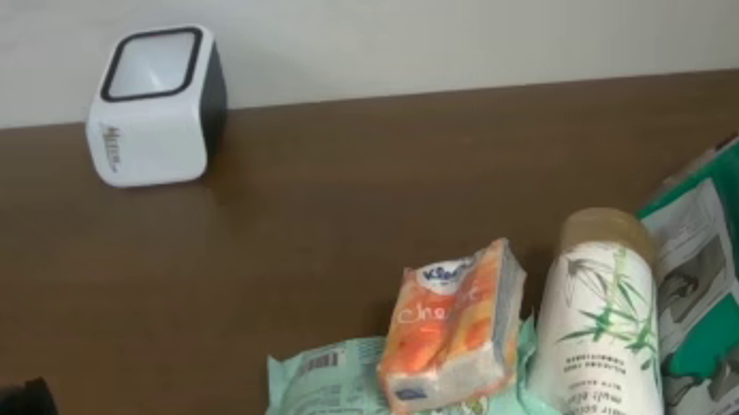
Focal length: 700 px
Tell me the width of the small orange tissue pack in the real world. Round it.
About 0.06 meters
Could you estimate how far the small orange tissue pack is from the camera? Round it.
About 0.25 meters
